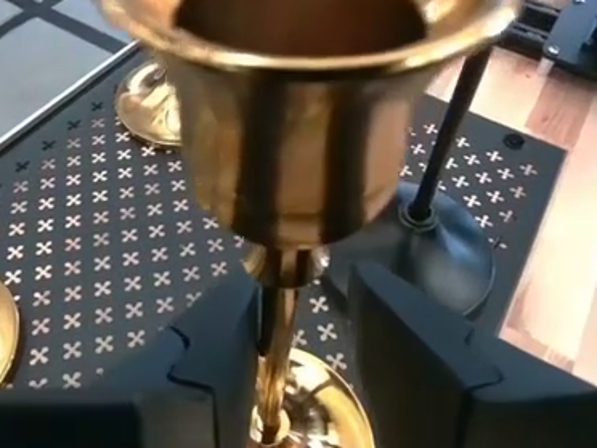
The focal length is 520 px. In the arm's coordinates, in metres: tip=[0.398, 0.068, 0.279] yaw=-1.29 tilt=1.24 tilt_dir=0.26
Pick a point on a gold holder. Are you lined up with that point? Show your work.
Gold holder: at (145, 100)
Where the gripper would land if lowered vertically: (308, 287)
Offset right in the picture: about -0.063 m
Offset up in the picture: about 0.149 m
Picture right, in the arm's axes = (cos(yaw), sin(yaw)) = (cos(-1.29), sin(-1.29)) = (0.277, -0.961)
Picture up, in the arm's axes = (-sin(yaw), cos(yaw)) = (0.961, 0.277)
Move = offset right * picture right + offset up * picture up = -0.063 * (0.277, -0.961) + 0.149 * (0.961, 0.277) = (0.126, 0.102) m
Goal = tip + move = (0.398, 0.068) + (0.126, 0.102) = (0.524, 0.170) m
Length of the move = sqrt(0.126^2 + 0.102^2) = 0.162 m
Lined up (within 0.02 m)? 0.162 >= 0.02, so no
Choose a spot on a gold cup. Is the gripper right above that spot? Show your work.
Gold cup: at (300, 5)
Where the gripper would land if lowered vertically: (308, 287)
Offset right in the picture: about -0.009 m
Offset up in the picture: about 0.010 m
Picture right, in the arm's axes = (cos(yaw), sin(yaw)) = (cos(-1.29), sin(-1.29)) = (0.277, -0.961)
Picture up, in the arm's axes = (-sin(yaw), cos(yaw)) = (0.961, 0.277)
Move = offset right * picture right + offset up * picture up = -0.009 * (0.277, -0.961) + 0.010 * (0.961, 0.277) = (0.007, 0.011) m
Goal = tip + move = (0.398, 0.068) + (0.007, 0.011) = (0.405, 0.079) m
Length of the move = sqrt(0.007^2 + 0.011^2) = 0.013 m
Lined up (within 0.02 m)? 0.013 < 0.02, so yes
